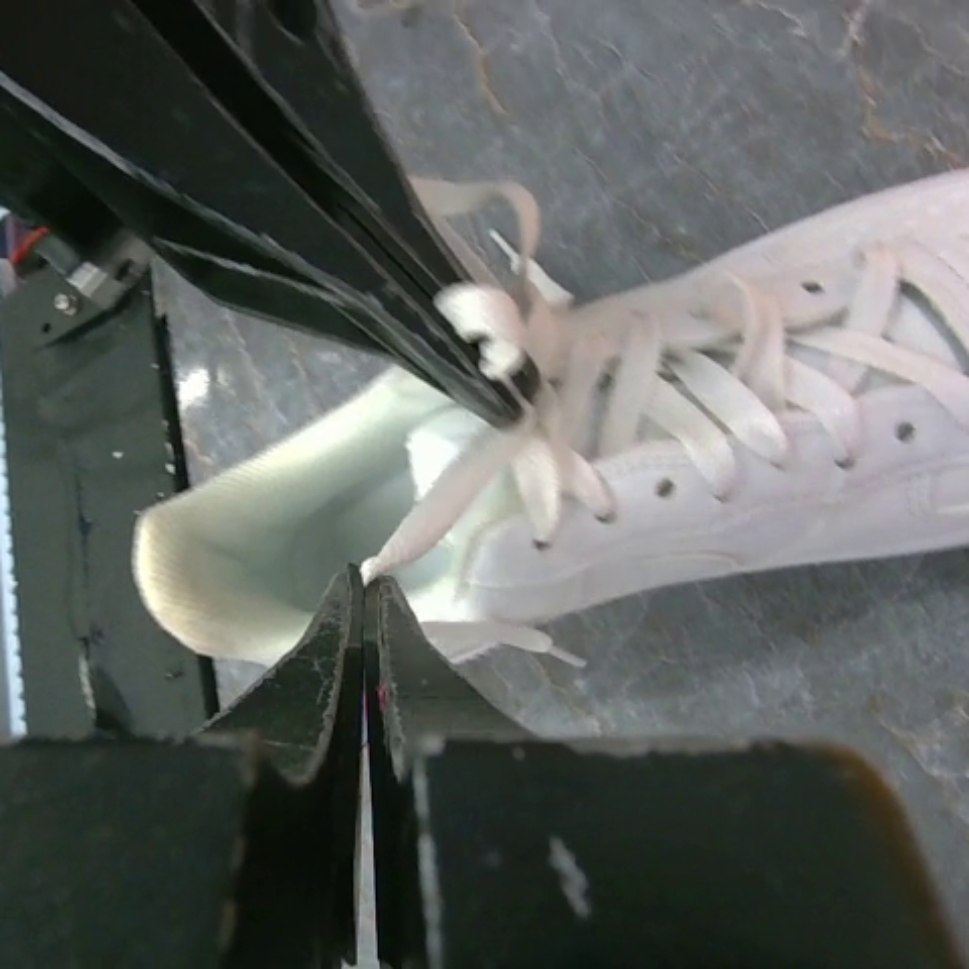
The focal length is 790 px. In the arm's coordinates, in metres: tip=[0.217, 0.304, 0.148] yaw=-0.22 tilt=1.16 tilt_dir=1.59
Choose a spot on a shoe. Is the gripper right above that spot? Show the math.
Shoe: pixel (810, 398)
Where the gripper would land: (455, 610)
Error right in the image ≈ 0.078 m
Error up in the image ≈ 0.040 m
Image right, in the arm's axes = (cos(yaw), sin(yaw)) = (cos(-0.22), sin(-0.22)) = (0.976, -0.218)
Image up, in the arm's axes = (-sin(yaw), cos(yaw)) = (0.218, 0.976)
Move = error right * image right + error up * image up = 0.078 * (0.976, -0.218) + 0.040 * (0.218, 0.976) = (0.085, 0.022) m
Goal = tip + move = (0.217, 0.304) + (0.085, 0.022) = (0.302, 0.326) m
Length of the move = sqrt(0.085^2 + 0.022^2) = 0.088 m
Lined up (within 0.02 m)? 0.088 >= 0.02, so no
